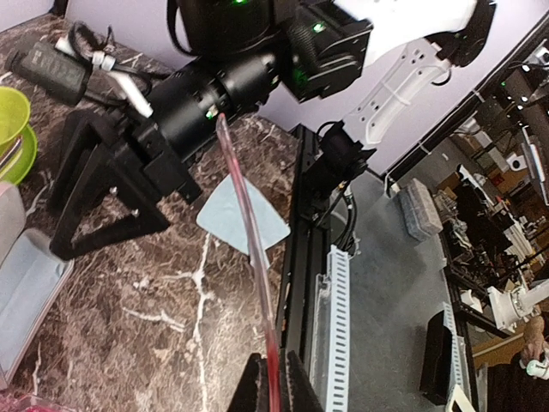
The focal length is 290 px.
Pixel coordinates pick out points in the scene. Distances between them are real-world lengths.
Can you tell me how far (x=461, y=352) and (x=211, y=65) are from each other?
73.9cm

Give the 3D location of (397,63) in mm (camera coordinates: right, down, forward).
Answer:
(188, -208, 362)

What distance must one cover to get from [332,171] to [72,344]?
0.453m

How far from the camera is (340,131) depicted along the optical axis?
460 mm

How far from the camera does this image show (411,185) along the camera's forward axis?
73.7 cm

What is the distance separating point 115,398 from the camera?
0.210 meters

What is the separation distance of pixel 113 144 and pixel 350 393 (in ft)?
1.308

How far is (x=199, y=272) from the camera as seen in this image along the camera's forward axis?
343 mm

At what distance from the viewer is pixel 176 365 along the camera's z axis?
0.860 ft

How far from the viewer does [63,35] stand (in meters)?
0.453

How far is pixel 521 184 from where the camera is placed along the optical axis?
3840 mm

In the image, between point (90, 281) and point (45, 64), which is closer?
point (45, 64)

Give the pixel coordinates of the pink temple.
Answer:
[250,215]

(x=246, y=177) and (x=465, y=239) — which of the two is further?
(x=465, y=239)

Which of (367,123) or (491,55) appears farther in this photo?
(491,55)

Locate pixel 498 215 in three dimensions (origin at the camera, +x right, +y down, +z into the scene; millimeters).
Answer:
(2849, 95, 2847)

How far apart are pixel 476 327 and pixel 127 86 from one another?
919mm

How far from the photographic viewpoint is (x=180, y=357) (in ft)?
0.884
